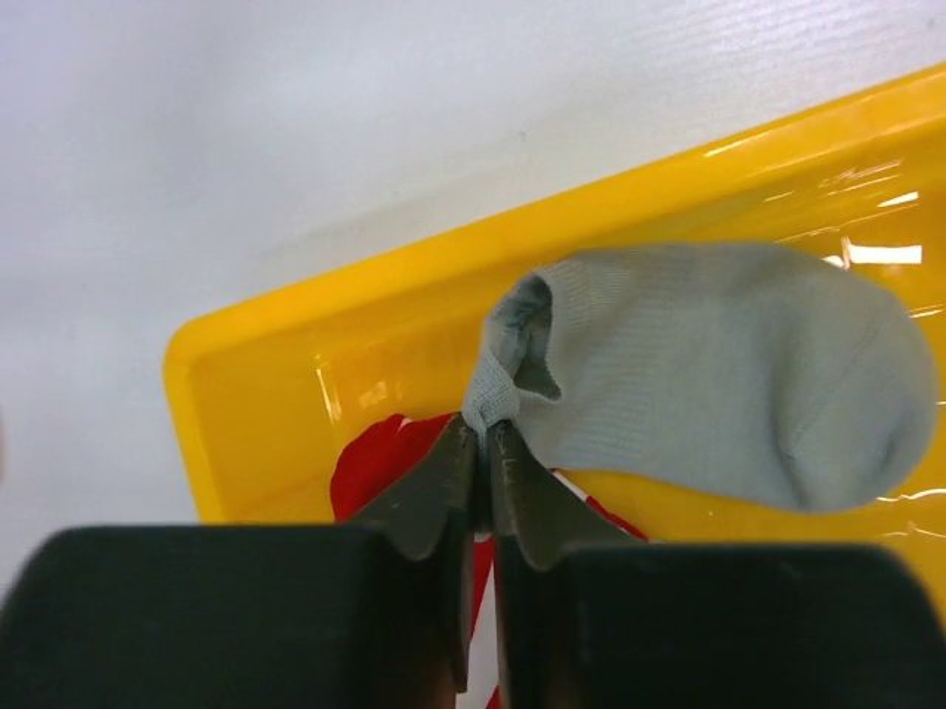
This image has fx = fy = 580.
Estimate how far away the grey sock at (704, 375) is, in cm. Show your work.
Actual span ~ 7.1 cm
Edges: (685, 484), (729, 243)
Span in the image = sqrt((729 - 685)**2 + (484 - 243)**2) = 245 px
Distance = focal length * actual span / span in the image = 580 * 7.1 / 245 = 16.8 cm
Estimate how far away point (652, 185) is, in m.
0.125
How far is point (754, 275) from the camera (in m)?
0.157
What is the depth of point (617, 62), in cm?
18.2
